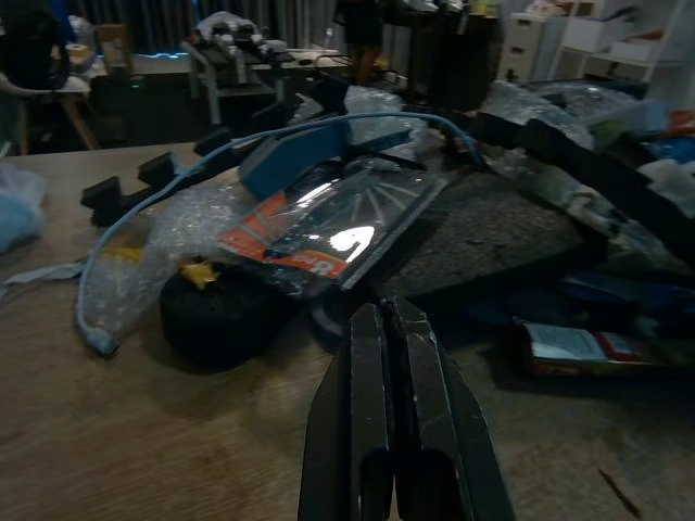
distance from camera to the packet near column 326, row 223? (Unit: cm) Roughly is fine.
Looks like 27 centimeters.
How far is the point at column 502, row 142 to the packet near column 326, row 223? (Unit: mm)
Straight line: 168 millimeters.
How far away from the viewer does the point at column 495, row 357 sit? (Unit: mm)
Somewhere near 275 millimeters.
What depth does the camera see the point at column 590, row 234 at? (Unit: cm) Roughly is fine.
The point at column 590, row 234 sits about 27 centimeters away.
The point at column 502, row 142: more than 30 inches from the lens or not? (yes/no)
no
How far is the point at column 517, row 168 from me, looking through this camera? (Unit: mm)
Estimated at 335 millimeters.
